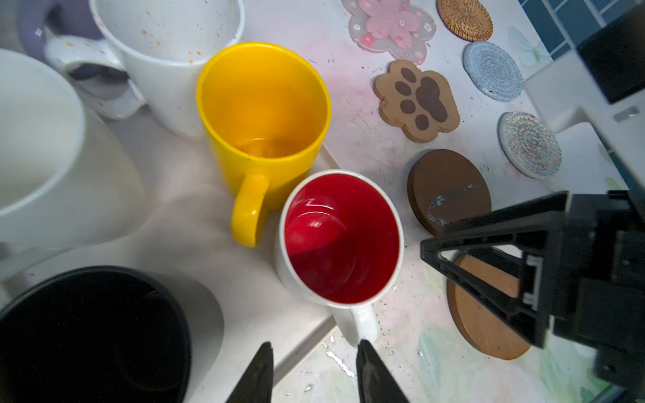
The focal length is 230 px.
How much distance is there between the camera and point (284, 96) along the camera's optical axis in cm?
17.7

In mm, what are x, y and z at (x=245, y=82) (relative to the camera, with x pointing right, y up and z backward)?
(-51, 90, -164)

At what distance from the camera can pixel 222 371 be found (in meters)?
0.18

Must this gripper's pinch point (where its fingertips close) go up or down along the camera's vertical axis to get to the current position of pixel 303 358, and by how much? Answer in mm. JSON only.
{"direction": "down", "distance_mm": 65}

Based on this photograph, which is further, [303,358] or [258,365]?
[303,358]

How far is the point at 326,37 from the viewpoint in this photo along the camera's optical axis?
29.4cm

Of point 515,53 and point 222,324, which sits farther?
point 515,53

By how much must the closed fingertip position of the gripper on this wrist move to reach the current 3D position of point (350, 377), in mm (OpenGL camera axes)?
(32, -85, -107)

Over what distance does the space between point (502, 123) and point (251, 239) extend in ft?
1.28

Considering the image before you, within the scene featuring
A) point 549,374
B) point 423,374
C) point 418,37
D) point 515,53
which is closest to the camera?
point 423,374

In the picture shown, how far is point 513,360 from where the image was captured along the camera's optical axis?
24.5 cm

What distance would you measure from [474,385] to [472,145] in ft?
0.89

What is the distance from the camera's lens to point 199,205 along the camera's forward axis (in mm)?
206

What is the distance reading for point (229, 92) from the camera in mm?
160

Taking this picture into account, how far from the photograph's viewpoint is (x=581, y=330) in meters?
0.10

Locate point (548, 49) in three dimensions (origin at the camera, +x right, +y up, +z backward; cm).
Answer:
(43.5, 28.9, -42.2)

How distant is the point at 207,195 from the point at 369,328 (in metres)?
0.17

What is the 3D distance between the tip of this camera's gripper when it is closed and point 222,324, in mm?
121

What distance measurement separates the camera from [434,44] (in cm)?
34.5

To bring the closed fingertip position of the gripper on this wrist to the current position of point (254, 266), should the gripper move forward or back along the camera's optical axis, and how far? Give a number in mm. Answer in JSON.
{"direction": "forward", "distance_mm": 110}

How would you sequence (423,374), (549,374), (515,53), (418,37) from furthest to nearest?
1. (515,53)
2. (418,37)
3. (549,374)
4. (423,374)

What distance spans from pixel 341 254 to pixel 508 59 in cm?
43.9

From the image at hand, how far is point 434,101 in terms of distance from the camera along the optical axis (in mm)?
308

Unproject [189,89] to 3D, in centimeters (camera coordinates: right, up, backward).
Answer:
(-8.6, 8.0, -15.4)

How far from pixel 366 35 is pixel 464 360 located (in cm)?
39.0

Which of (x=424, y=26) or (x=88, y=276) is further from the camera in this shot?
(x=424, y=26)

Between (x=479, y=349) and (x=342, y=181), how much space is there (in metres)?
0.22
